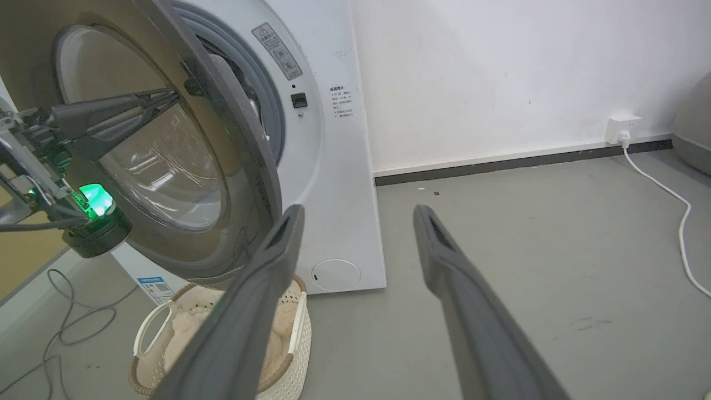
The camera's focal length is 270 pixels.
1. camera to point (577, 31) distance pls
Options: 77.7cm | 35.8cm
77.7cm
2. Which is closest to the camera between point (483, 175) and point (626, 307)?
Options: point (626, 307) | point (483, 175)
point (626, 307)
3. What is the Euclidean distance between point (626, 307) and point (371, 305)?
Options: 246.9cm | 114.8cm | 53.4cm | 530.9cm
53.4cm
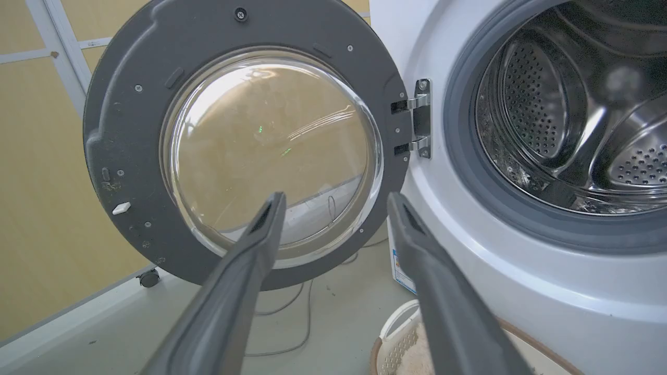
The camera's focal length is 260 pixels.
4. camera to point (337, 200) distance pls
Options: 40.3cm | 13.9cm | 23.6cm
40.3cm
5. Which is closest to the camera between point (271, 32) and point (484, 173)?
Options: point (271, 32) | point (484, 173)
point (271, 32)
6. What is the Euclidean distance between point (337, 200) and point (271, 32)?
Options: 24.6cm | 15.3cm
24.6cm
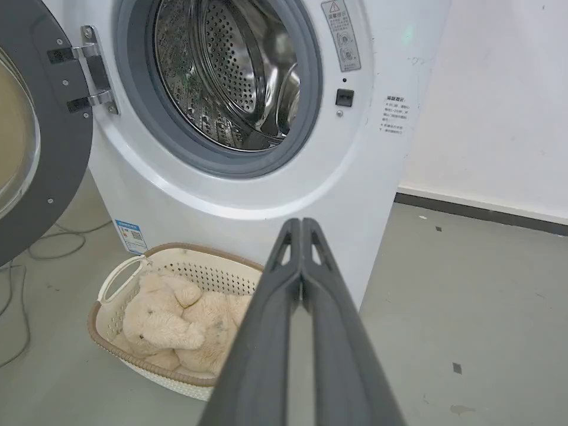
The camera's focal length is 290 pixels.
7. camera to point (54, 316) distance pls
Options: 31.8cm | 45.3cm | 91.5cm | 64.3cm
64.3cm
8. Which is closest to the camera between point (438, 21) and point (534, 210)?
Options: point (438, 21) | point (534, 210)
point (438, 21)
9. What is the Euclidean distance between point (438, 21) and point (552, 215)?
Options: 131.1cm | 194.1cm | 59.7cm | 88.5cm
88.5cm
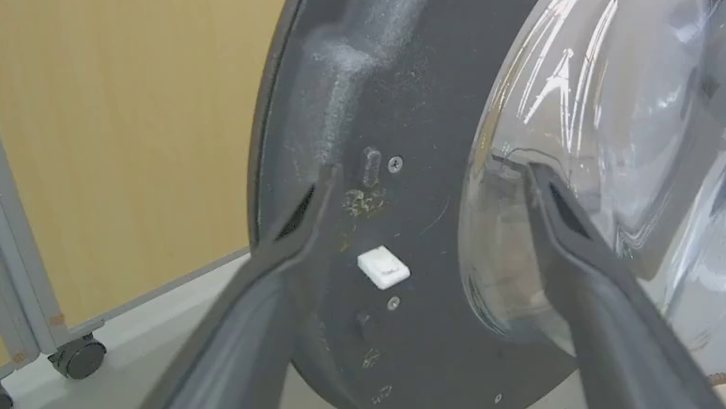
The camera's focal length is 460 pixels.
10. camera to point (98, 12) distance pls
Options: 94.7cm | 157.8cm | 56.9cm | 34.1cm
56.9cm
11. Which is closest to the camera between point (391, 145) and point (161, 342)?
Options: point (161, 342) | point (391, 145)
point (391, 145)
12. What is the Euclidean distance between point (98, 12) and point (401, 256)?
Options: 54.1cm | 91.3cm
54.1cm
